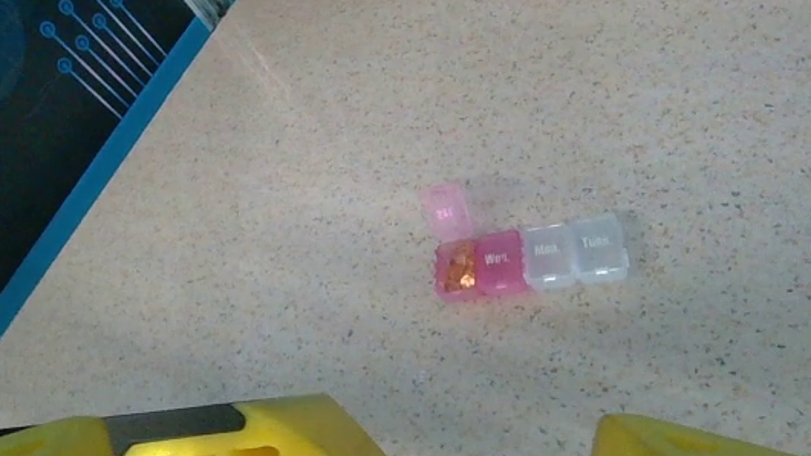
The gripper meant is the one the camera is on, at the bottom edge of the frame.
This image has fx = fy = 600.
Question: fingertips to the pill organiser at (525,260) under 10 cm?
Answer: no

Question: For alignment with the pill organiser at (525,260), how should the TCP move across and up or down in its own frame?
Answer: right by 11.0 cm, then down by 10.9 cm

